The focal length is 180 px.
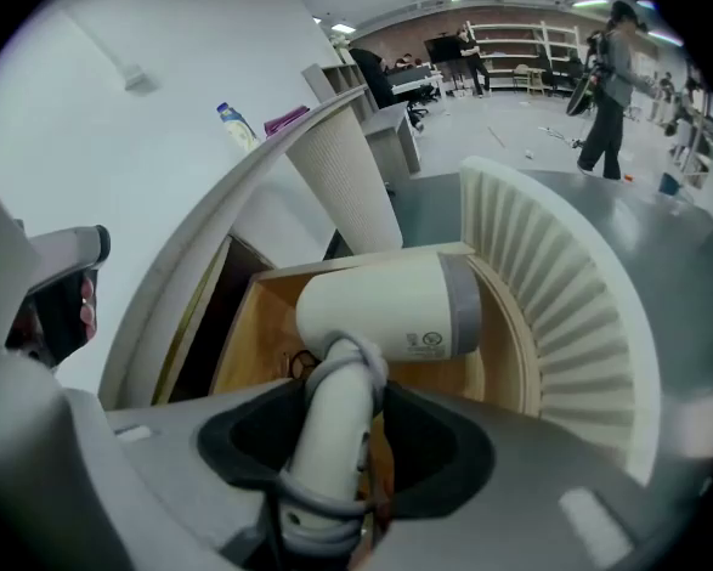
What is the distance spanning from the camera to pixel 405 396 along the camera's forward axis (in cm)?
7.4

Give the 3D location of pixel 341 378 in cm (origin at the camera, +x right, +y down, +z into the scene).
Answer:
(-0.7, 4.8, 8.7)

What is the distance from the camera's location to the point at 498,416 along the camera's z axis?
0.05 meters

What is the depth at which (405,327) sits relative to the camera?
0.09 m

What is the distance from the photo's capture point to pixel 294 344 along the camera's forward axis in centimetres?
27.8

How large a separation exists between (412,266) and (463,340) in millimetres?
49

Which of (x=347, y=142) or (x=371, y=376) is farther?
(x=347, y=142)

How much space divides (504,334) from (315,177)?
67.9 centimetres

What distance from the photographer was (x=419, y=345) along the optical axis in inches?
3.60

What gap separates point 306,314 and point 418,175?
2020 millimetres

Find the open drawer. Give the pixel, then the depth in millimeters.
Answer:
(254,326), 240 millimeters

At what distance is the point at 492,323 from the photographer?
129 mm

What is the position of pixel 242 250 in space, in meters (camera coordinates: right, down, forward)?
(-0.152, -0.047, 0.217)

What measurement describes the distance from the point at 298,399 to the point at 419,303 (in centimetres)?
7.9

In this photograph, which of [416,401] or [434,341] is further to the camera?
[434,341]

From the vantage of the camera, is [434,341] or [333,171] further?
[333,171]

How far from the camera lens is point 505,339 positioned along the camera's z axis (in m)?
0.11

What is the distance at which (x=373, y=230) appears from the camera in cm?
81.1

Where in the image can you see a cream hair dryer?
(391, 307)
